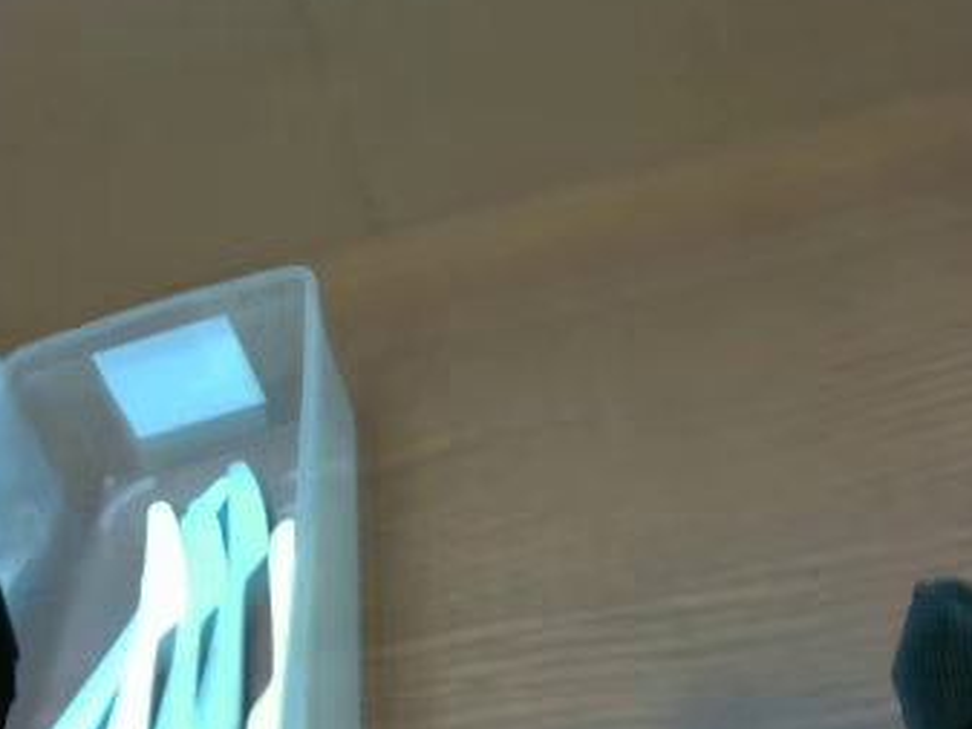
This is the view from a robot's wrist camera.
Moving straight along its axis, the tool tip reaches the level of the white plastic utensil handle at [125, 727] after 8.4 in.
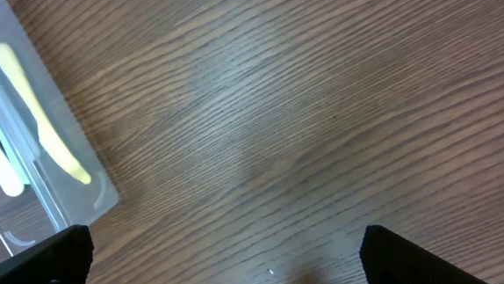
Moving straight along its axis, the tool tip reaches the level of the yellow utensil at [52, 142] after 7.5 in.
